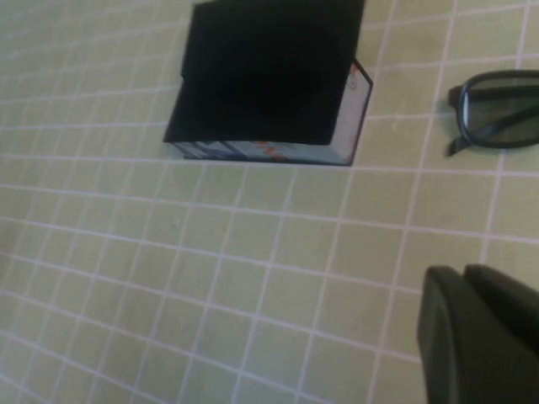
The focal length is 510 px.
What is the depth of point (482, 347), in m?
0.075
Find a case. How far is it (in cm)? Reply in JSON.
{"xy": [269, 80], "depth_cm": 39.1}
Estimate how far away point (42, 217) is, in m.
0.572
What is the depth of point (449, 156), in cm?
34.4
